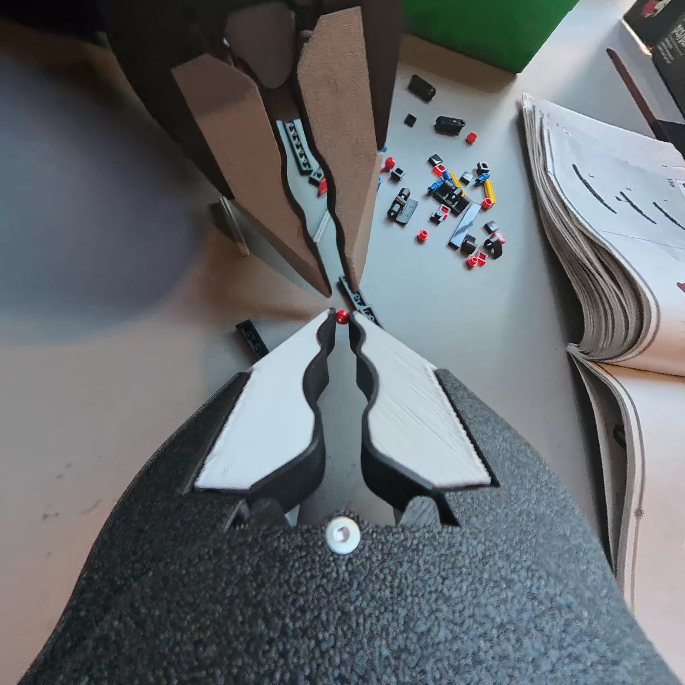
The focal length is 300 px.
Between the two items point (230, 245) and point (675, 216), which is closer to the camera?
point (230, 245)

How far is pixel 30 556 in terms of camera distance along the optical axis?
11.2cm

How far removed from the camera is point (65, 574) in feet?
0.368

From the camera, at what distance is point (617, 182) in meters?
0.260

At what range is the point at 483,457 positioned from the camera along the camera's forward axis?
0.227 feet

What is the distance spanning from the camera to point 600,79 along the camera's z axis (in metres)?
0.338

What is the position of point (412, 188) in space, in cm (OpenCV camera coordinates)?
(5.1, -11.2, 21.8)

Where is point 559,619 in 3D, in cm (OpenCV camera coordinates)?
(3.1, 3.9, 4.2)

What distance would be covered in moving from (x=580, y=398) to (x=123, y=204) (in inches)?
11.60

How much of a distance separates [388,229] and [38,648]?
24.7 cm

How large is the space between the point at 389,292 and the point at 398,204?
0.212 ft

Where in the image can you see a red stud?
[341,316]

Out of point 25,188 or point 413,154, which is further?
point 413,154

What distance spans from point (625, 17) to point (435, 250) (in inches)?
20.72

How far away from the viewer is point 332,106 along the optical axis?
10.8 cm

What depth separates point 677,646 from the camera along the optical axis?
0.148m

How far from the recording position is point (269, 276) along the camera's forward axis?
17.0 centimetres

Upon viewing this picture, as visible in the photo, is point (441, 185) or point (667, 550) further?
point (441, 185)
